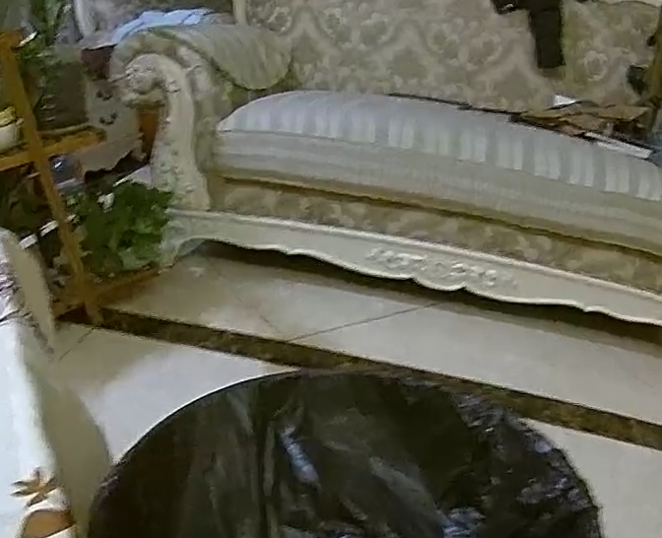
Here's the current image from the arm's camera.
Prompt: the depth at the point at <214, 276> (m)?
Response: 1.72 metres

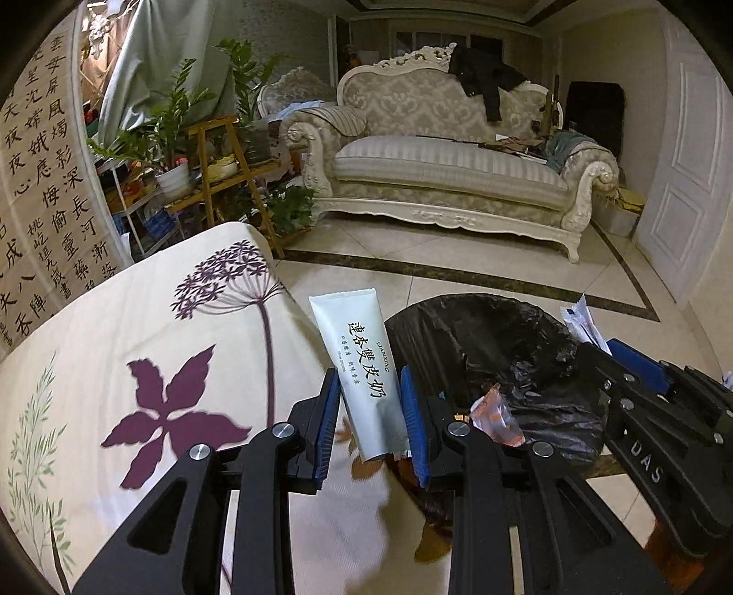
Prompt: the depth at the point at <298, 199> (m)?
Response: 1.33 metres

